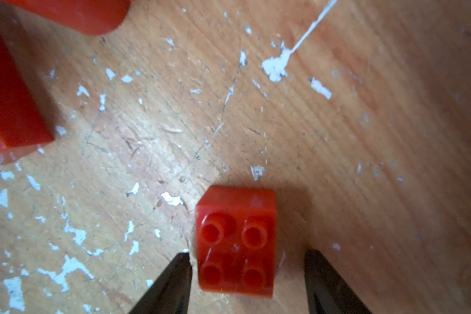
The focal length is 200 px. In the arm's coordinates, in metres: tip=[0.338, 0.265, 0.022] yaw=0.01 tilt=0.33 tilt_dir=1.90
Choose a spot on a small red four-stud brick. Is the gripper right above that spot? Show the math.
Small red four-stud brick: at (236, 240)
Where the gripper would land: (250, 251)
Offset right in the picture ≈ -0.003 m
Offset up in the picture ≈ 0.020 m
Picture right, in the arm's axes = (cos(yaw), sin(yaw)) = (cos(0.01), sin(0.01)) = (1.000, 0.010)
Picture up, in the arm's axes = (-sin(yaw), cos(yaw)) = (-0.010, 1.000)
Move = offset right · picture right + offset up · picture up = -0.003 · (1.000, 0.010) + 0.020 · (-0.010, 1.000) = (-0.003, 0.020) m
New position = tip + move = (0.338, 0.265) + (-0.003, 0.020) = (0.335, 0.285) m
Length of the move = √((-0.003)² + 0.020²) = 0.02022 m
Lined up (within 0.02 m)? 0.02022 ≥ 0.02, so no
